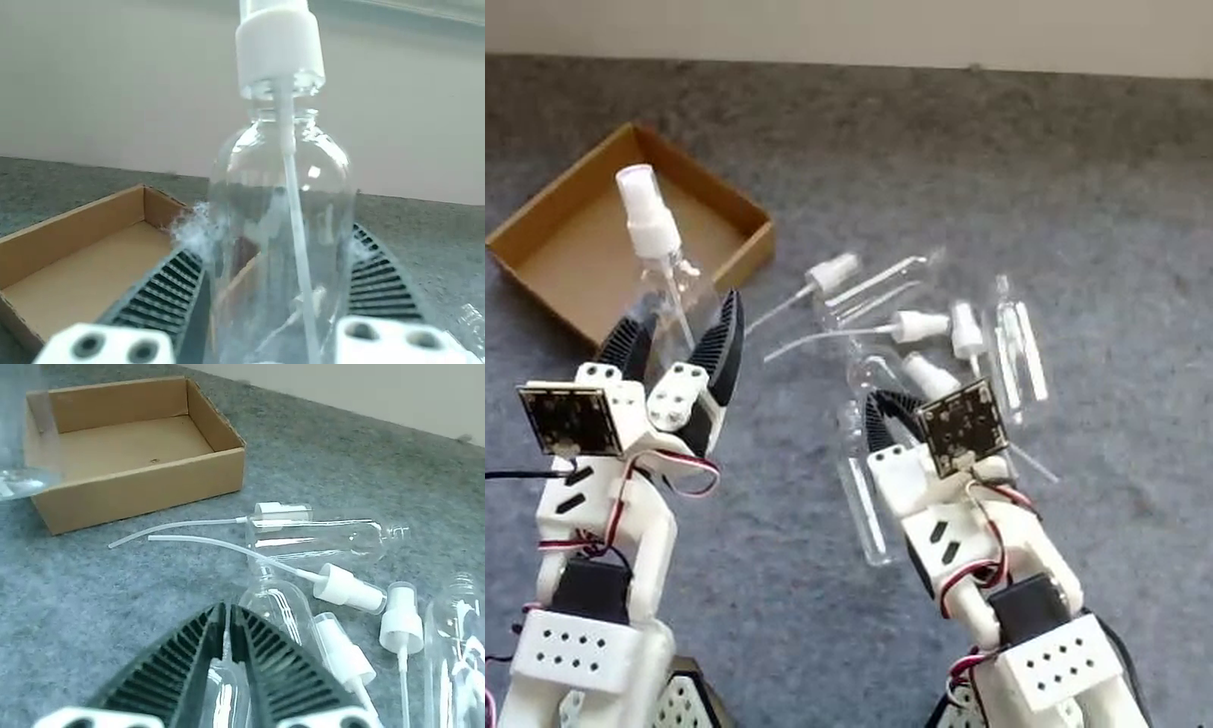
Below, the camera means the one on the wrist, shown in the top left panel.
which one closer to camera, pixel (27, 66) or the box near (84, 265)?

The nearer one is the box near (84, 265).

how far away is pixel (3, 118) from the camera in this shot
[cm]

I'd estimate 42.3 centimeters.

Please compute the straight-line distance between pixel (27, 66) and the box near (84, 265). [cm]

About 25.5 centimeters, straight-line.

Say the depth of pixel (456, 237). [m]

I'd estimate 0.427 meters.

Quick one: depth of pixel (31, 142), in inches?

I'd estimate 17.3 inches.

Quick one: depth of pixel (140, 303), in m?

Pixel (140, 303) sits about 0.094 meters away.

